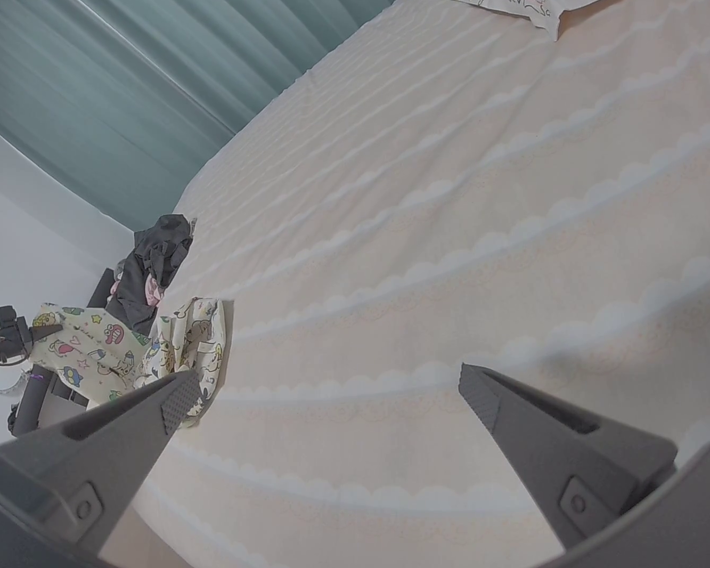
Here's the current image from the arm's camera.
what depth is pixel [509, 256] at about 17.7 cm
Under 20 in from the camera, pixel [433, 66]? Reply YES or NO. YES
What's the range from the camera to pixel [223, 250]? about 50.0 cm
